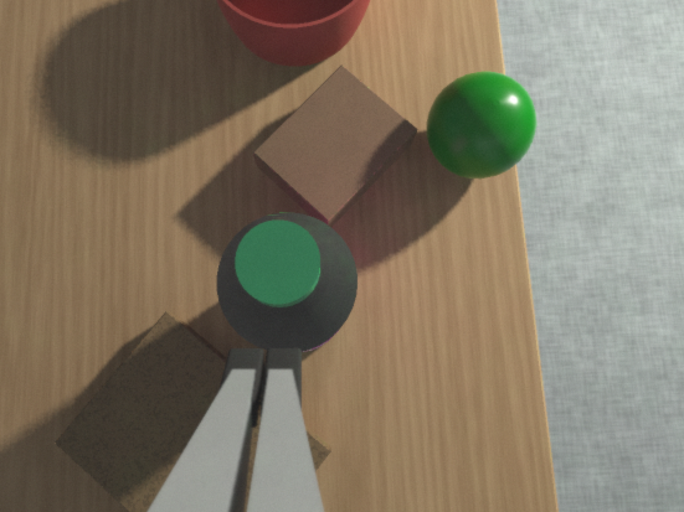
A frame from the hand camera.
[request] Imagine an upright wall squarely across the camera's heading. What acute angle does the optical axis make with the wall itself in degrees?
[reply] 10 deg
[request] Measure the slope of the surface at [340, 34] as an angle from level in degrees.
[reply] 83 deg
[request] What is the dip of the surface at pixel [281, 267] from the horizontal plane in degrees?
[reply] 0 deg
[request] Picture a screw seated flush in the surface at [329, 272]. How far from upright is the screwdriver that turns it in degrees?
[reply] 62 deg
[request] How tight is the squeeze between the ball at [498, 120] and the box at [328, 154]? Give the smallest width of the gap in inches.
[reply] 0.2 inches
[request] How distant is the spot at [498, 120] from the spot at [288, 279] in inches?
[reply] 7.6 inches
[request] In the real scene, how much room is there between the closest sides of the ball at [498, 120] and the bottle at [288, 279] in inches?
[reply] 3.8 inches
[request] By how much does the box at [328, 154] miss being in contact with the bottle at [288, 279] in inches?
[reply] 0.9 inches
